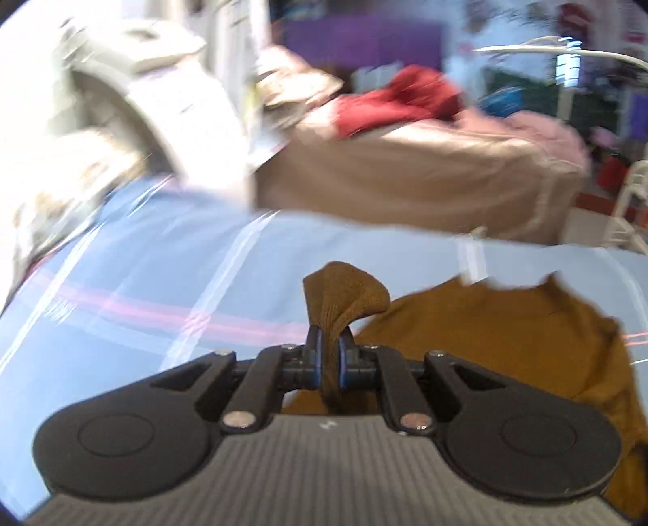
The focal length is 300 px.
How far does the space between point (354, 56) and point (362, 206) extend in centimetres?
116.1

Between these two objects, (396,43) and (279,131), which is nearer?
(279,131)

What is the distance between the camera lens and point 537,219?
36.54 inches

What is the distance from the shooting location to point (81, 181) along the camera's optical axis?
400mm

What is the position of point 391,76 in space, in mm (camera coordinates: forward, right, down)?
(1582, 391, -1148)

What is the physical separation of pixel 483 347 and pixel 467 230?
34.52 inches

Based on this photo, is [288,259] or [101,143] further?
[101,143]

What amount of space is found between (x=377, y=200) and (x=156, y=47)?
854 millimetres

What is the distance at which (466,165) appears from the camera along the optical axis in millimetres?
886

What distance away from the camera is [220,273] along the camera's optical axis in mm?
353

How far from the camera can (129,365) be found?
25.5 centimetres

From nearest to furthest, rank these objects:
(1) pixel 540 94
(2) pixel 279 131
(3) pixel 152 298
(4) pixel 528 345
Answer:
(4) pixel 528 345, (3) pixel 152 298, (2) pixel 279 131, (1) pixel 540 94

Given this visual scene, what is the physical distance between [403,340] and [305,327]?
9.6 cm

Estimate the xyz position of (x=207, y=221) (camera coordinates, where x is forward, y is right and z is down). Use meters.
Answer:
(0.430, -0.180, -0.062)

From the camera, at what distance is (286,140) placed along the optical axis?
0.98 metres

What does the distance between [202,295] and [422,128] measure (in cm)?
86.1

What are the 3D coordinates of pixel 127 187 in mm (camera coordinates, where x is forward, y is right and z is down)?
(480, -386, -145)

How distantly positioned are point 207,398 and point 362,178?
3.272 feet

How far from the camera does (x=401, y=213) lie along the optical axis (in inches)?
41.08

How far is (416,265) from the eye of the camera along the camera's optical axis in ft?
1.16

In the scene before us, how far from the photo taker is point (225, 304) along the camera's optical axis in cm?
31.9

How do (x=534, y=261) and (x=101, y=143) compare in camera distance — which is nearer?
(x=534, y=261)

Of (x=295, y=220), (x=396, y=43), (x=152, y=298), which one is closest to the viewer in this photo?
(x=152, y=298)
